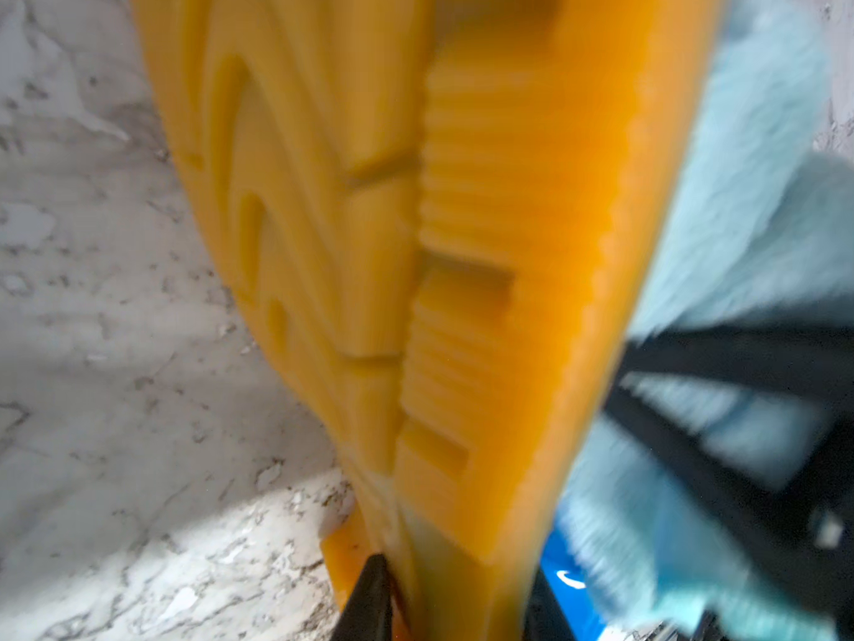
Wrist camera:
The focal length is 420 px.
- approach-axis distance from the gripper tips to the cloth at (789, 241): 2.2 centimetres
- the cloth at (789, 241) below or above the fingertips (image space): above
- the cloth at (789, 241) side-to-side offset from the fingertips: 7.2 centimetres to the right
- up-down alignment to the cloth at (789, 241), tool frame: 6.5 centimetres up
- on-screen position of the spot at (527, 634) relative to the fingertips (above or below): below
